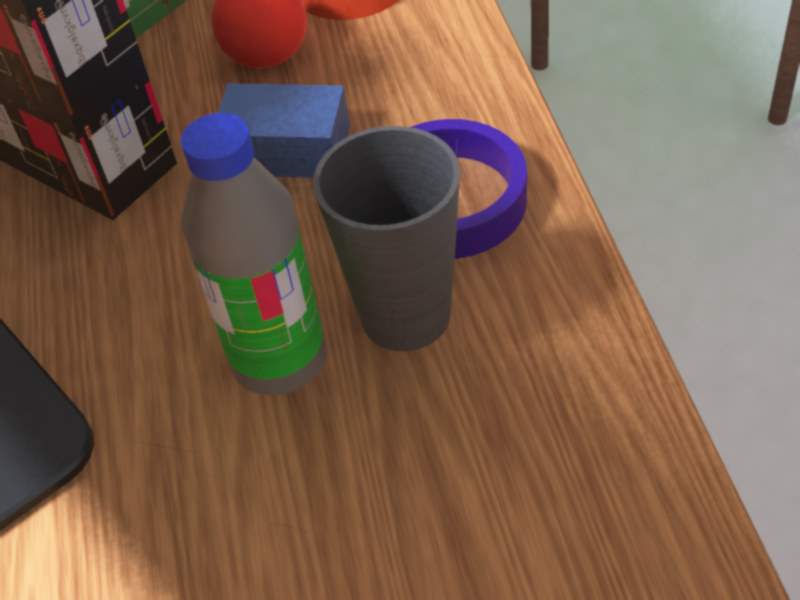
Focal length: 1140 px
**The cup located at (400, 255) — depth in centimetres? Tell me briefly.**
Looks like 54.4 centimetres.

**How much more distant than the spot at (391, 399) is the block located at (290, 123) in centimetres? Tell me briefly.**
9.5 centimetres, approximately.

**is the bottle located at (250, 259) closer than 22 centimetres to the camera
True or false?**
false

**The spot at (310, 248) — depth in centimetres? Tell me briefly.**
It's 67.1 centimetres away.

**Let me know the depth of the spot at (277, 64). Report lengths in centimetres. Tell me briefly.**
77.2 centimetres from the camera.

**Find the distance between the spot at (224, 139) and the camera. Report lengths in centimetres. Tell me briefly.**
Depth: 49.7 centimetres.

